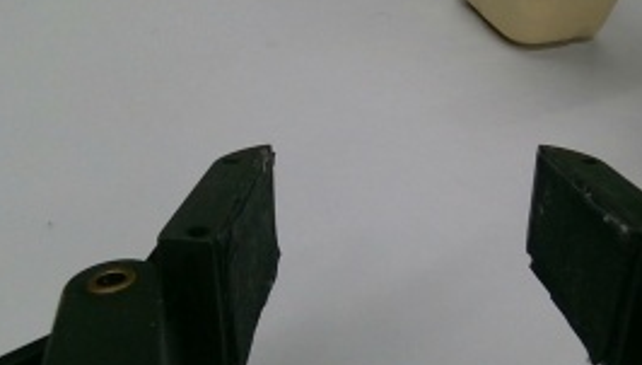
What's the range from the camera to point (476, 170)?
Around 24.3 cm
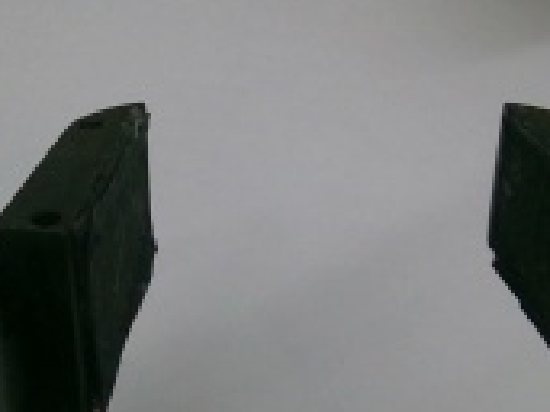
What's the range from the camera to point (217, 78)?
Around 24.8 cm
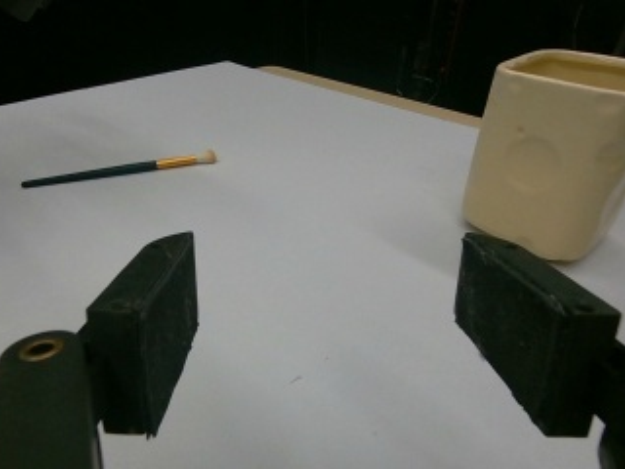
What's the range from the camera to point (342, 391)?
Around 19.3 cm
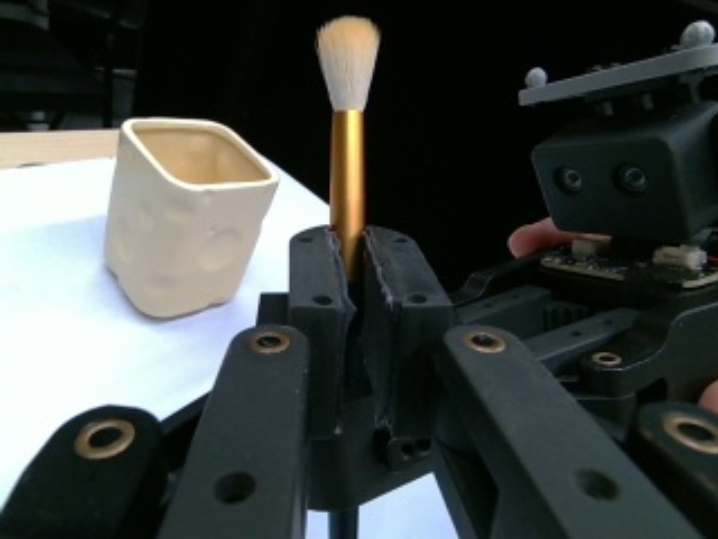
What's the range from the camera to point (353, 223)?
Around 11.1 cm
